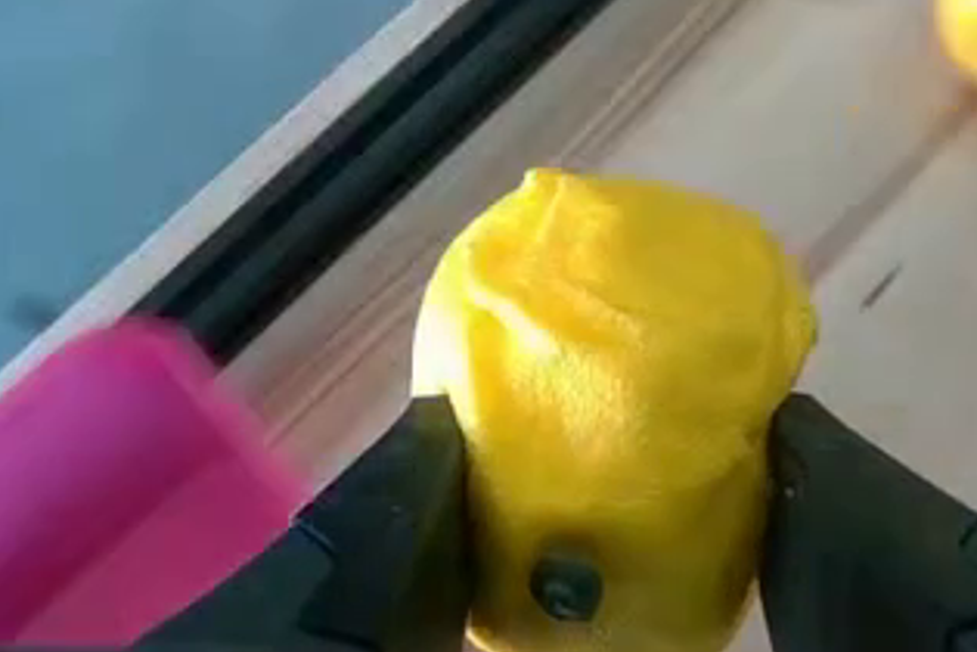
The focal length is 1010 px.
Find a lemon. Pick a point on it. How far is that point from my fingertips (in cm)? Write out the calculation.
Where the fingertips would meet: at (611, 452), depth ~ 11.0 cm
Lemon: at (618, 315), depth ~ 9.3 cm
Ahead = object depth - fingertip depth = 9.3 - 11.0 = -1.7 cm
Right of the fingertips ~ -0.1 cm
Down from the fingertips ~ -1.5 cm
Distance = sqrt(ahead**2 + right**2 + down**2) = sqrt((-1.7)**2 + (-0.1)**2 + (-1.5)**2) = 2.3 cm
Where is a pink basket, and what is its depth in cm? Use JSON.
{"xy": [110, 489], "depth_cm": 22.6}
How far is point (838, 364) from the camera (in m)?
0.237
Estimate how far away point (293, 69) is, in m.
1.356
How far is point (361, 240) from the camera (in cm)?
26.7
